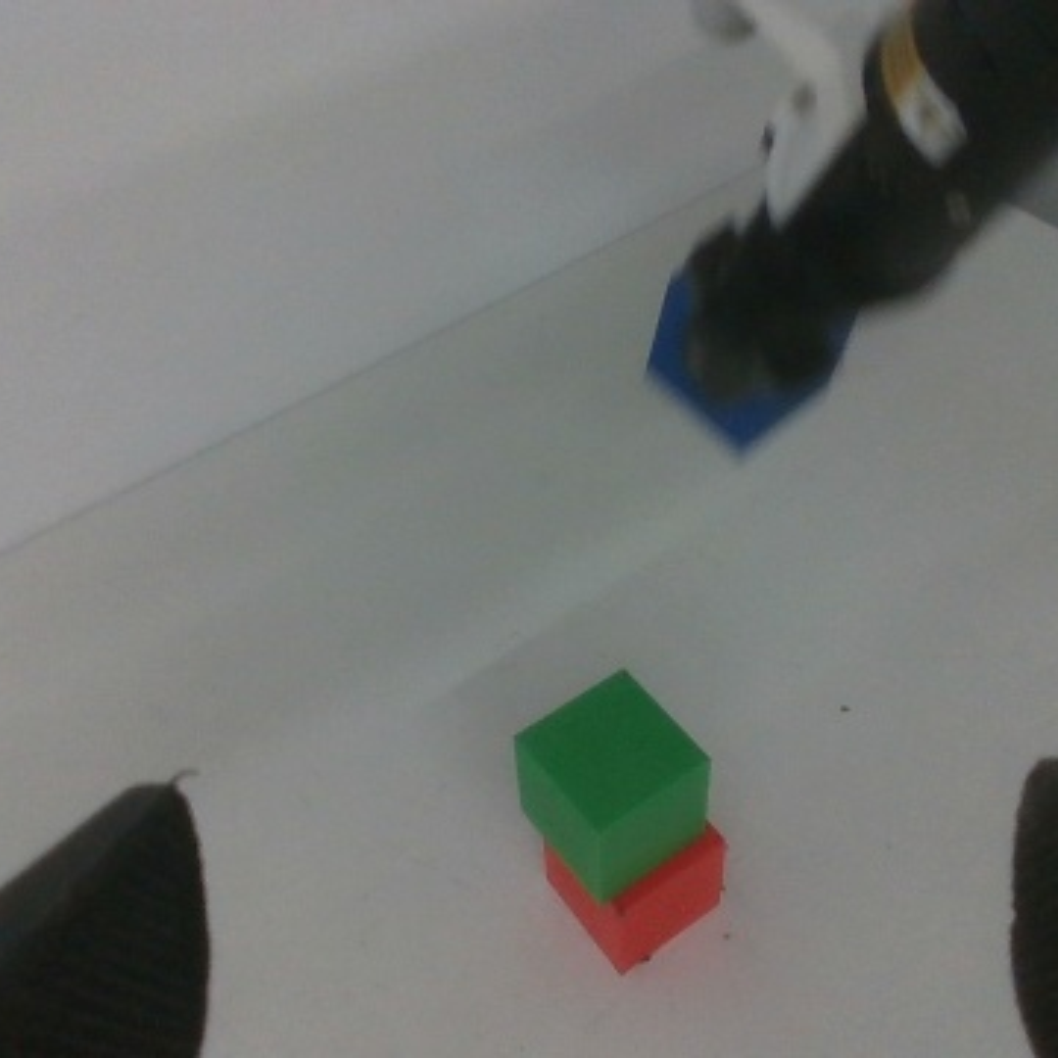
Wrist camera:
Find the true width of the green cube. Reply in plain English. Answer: Side to side, the width of the green cube is about 6.4 cm.
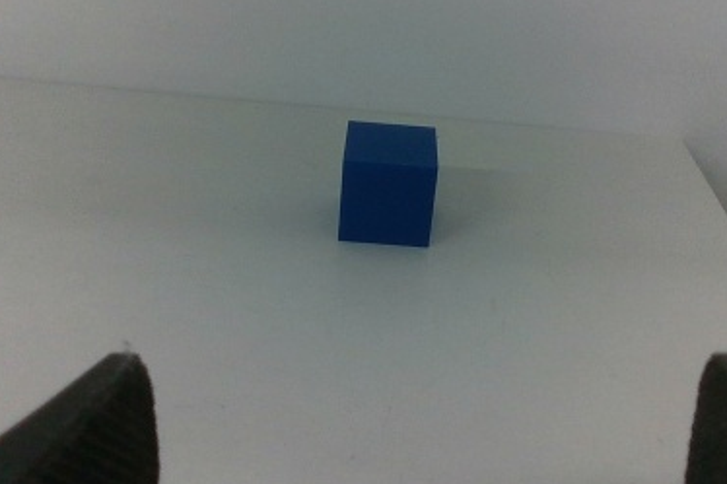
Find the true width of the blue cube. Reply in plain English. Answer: Side to side, the width of the blue cube is about 5.0 cm.
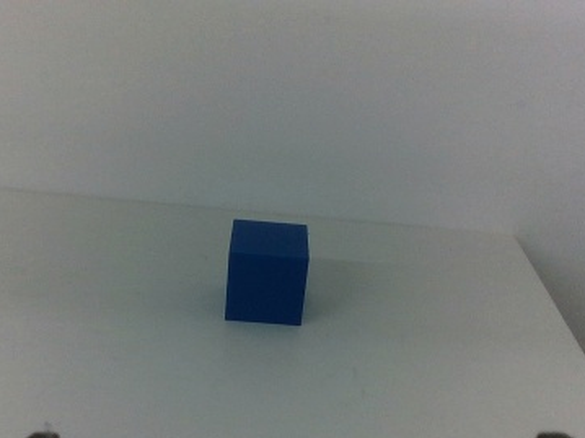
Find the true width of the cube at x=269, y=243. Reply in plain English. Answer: Side to side, the width of the cube at x=269, y=243 is about 4.9 cm.
